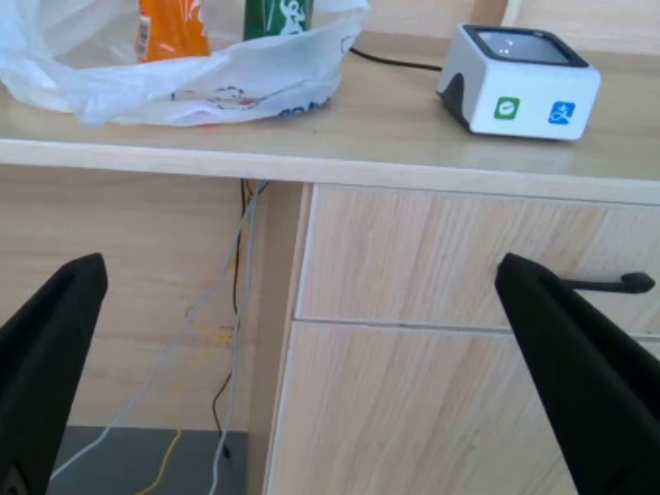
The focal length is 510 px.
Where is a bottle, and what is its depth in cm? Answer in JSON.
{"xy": [172, 28], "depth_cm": 44.9}
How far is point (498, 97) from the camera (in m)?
0.405
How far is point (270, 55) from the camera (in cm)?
39.1
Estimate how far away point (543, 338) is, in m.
0.113
